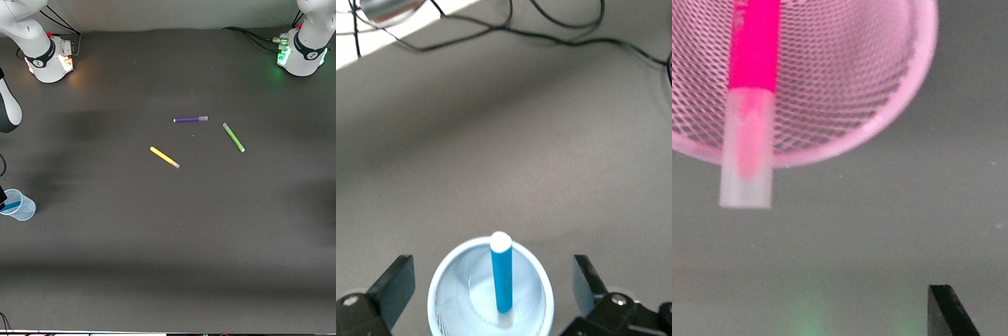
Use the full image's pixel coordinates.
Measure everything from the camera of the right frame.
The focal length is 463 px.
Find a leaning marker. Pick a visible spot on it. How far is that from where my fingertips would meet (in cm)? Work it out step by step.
Where the fingertips would meet: pixel (795, 316), depth ≈ 16.4 cm
Leaning marker: pixel (755, 6), depth ≈ 13.3 cm
Ahead = object depth - fingertip depth = 13.3 - 16.4 = -3.1 cm
Right of the fingertips ≈ -1.0 cm
Down from the fingertips ≈ -10.1 cm
Distance = sqrt(ahead^2 + right^2 + down^2) = sqrt((-3.1)^2 + (-1.0)^2 + (-10.1)^2) = 10.6 cm
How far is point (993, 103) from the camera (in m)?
0.271
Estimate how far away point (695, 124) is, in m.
0.144
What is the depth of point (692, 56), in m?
0.161
